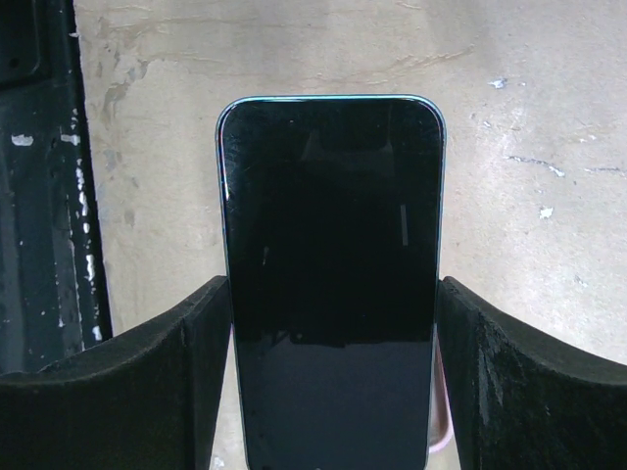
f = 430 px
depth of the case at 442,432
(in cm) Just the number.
19.4
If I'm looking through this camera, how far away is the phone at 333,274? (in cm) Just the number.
14.1
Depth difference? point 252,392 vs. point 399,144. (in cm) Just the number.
2.2
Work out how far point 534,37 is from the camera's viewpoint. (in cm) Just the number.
21.4
